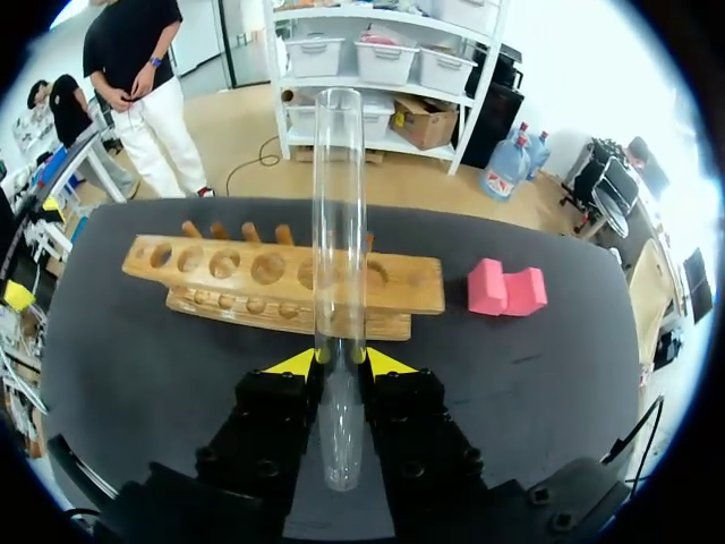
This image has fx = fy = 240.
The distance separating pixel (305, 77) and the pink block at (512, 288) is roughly 52 inches.
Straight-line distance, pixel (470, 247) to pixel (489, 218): 52 inches.
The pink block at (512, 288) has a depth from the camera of 8 inches.
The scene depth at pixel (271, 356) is 7 inches.
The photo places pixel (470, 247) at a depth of 10 inches.
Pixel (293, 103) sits 45 inches from the camera.
